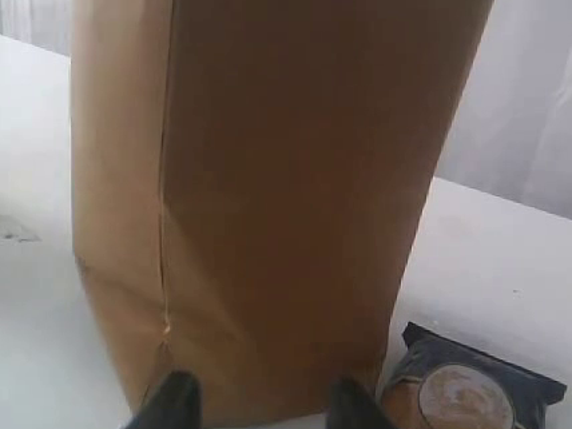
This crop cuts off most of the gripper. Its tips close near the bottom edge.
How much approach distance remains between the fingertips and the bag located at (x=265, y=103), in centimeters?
The axial distance from the jaws to the bag located at (x=265, y=103) is 15.8 cm.
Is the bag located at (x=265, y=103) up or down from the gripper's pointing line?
For pointing at the bag located at (x=265, y=103), the required vertical shift in the gripper's own frame is up.
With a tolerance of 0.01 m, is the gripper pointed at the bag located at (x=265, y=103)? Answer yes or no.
No.
